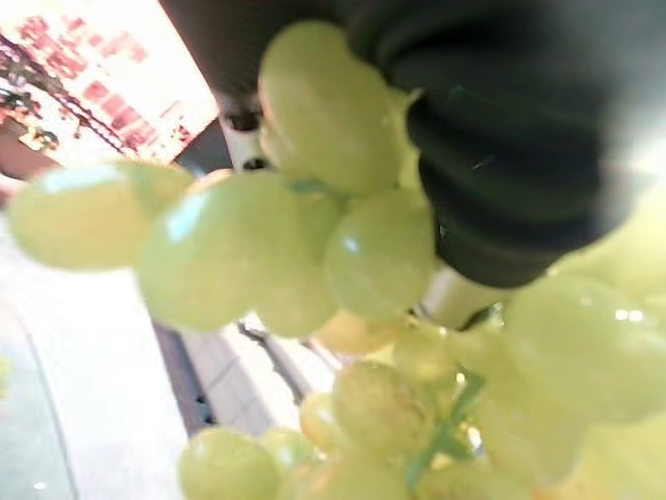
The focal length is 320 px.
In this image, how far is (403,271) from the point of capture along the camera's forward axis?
63 millimetres

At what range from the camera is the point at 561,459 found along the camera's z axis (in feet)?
0.22

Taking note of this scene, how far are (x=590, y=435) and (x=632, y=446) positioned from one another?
0.034 feet

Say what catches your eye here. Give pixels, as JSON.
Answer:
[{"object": "grapes", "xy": [343, 314]}]

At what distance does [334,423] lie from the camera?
0.301ft

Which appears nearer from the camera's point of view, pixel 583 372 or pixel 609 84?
pixel 609 84

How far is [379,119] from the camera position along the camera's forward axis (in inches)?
2.40

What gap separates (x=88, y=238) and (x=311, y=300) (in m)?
0.05

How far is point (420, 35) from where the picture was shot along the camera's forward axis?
4.6cm

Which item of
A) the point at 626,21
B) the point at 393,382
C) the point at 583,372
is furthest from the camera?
the point at 393,382

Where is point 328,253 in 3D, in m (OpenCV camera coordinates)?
(-0.002, -0.003, 0.066)

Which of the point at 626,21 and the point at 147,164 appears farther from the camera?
the point at 147,164

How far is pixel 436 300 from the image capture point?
0.07 metres

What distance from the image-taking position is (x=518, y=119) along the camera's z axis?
43mm

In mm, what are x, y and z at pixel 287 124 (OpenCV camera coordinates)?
(-10, -28, 62)

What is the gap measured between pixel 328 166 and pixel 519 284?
44 millimetres

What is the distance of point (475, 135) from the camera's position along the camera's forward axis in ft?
0.15
